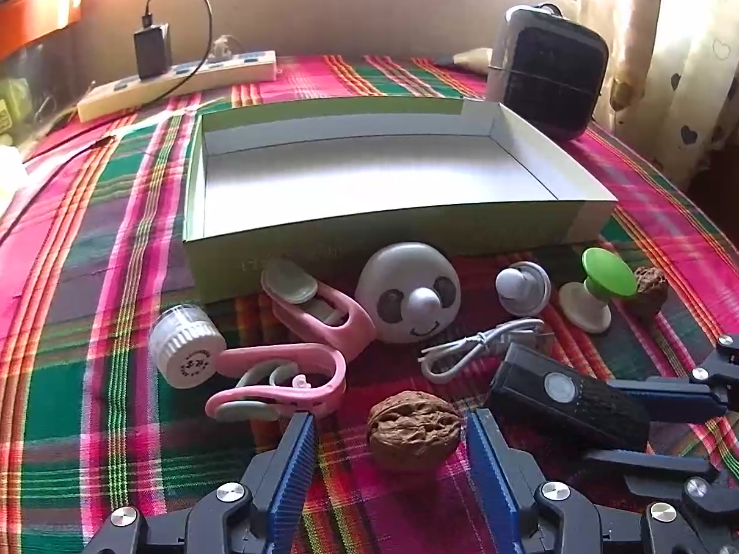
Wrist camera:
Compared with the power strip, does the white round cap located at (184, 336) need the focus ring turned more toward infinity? no
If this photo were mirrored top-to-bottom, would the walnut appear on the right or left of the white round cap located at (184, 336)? right
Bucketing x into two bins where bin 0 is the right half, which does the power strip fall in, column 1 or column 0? column 1
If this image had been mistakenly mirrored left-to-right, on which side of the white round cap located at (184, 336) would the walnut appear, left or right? left
